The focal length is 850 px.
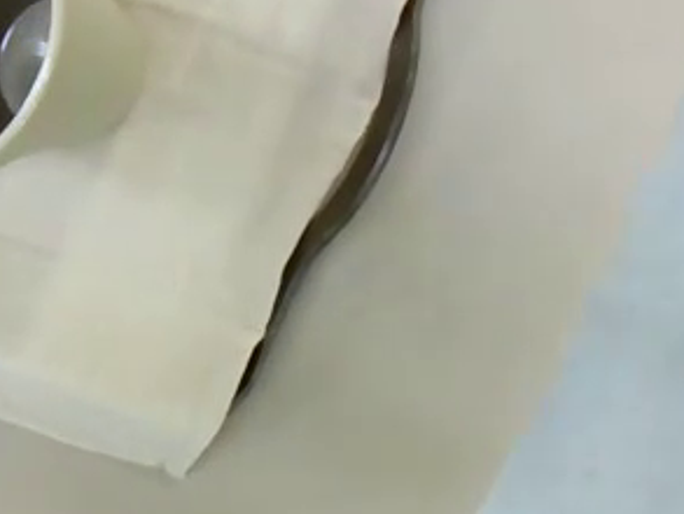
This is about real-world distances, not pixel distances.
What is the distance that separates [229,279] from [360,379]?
76 mm

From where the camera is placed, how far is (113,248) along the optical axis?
35.1cm

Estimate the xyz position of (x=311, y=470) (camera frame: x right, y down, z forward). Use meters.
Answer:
(-0.013, 0.098, 0.380)

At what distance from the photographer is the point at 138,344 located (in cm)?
35.0

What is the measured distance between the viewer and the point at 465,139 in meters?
0.36

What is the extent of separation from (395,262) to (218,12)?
13.0cm

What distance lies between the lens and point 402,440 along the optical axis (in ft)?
1.25

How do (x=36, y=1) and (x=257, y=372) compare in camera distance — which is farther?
(x=257, y=372)

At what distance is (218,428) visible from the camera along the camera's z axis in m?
0.35

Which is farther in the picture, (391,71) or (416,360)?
(416,360)

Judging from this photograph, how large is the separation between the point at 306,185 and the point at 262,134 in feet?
0.09

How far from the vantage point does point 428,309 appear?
1.217 ft

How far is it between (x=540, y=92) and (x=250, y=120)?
4.90 inches

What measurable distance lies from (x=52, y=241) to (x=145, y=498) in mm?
129

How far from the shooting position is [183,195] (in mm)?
349

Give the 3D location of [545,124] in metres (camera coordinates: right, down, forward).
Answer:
(0.088, -0.059, 0.361)

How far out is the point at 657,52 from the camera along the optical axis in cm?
35.7

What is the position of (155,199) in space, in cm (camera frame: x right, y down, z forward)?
(-7.8, -2.5, 35.0)

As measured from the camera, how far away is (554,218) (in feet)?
1.20

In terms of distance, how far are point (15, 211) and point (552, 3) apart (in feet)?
0.82
